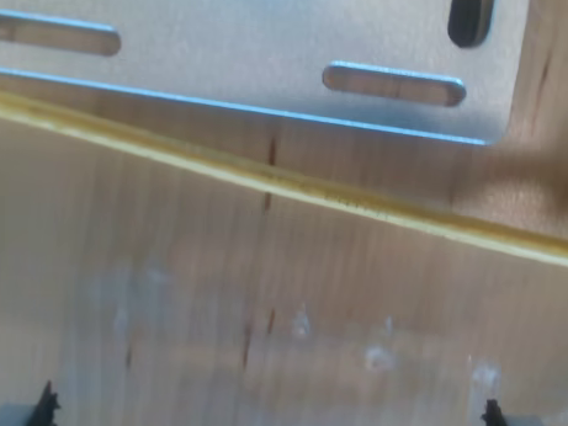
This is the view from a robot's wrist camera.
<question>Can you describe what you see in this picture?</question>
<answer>I see part of a flat metal plate with slots at the top, a long thin strip running diagonally below it, and a wooden surface with scuffs, with dark tips at the bottom corners.</answer>
<question>So how far away from us is the point at column 196, row 92 in this picture? Measure in cm. Leave out the unit.</question>
<answer>16.2</answer>
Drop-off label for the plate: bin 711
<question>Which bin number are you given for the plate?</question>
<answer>The plate should go in bin 711.</answer>
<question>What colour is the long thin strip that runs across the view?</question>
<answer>The long thin strip is yellow.</answer>
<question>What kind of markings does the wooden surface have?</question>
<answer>It has short dark streaks along the grain and some whitish scuffs.</answer>
<question>What is the distance between the camera and the point at column 4, row 209? Measure in cm. Leave out the unit.</question>
<answer>16.8</answer>
